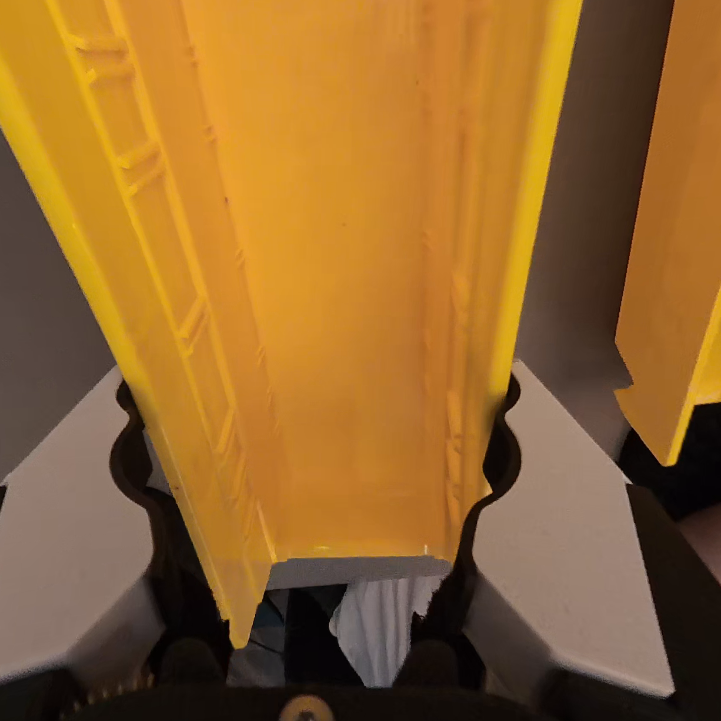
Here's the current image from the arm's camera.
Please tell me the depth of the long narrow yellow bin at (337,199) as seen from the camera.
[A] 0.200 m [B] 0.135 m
A
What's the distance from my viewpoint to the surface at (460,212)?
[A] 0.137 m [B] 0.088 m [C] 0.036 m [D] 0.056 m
A
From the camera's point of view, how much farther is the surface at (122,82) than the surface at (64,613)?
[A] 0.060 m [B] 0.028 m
A
